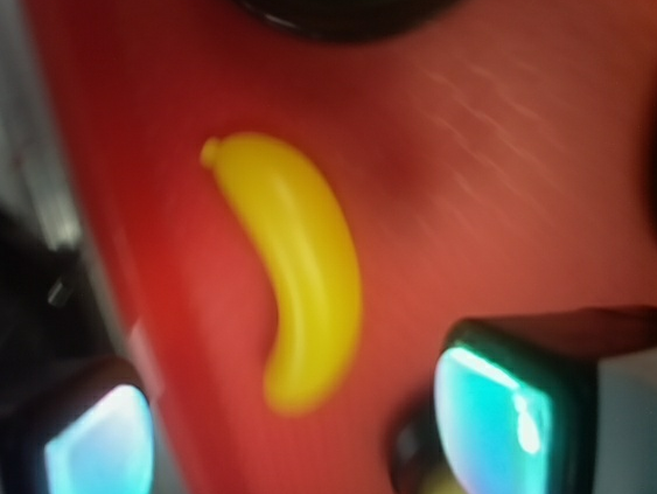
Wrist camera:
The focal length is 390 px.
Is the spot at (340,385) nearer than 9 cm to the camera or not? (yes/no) no
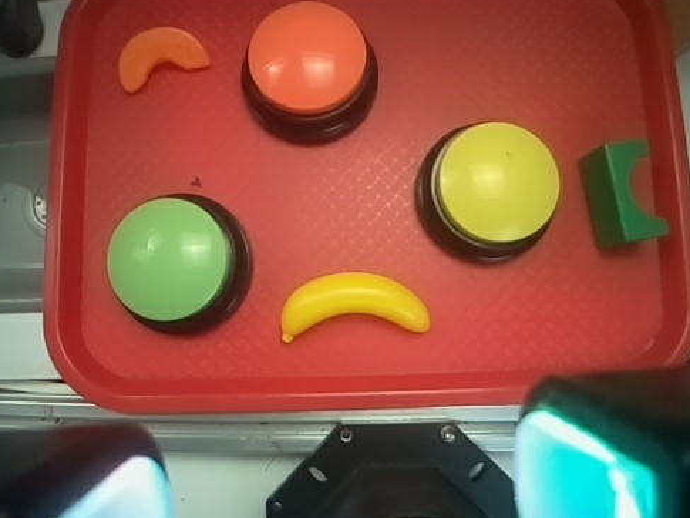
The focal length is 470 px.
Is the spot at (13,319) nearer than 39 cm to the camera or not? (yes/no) yes
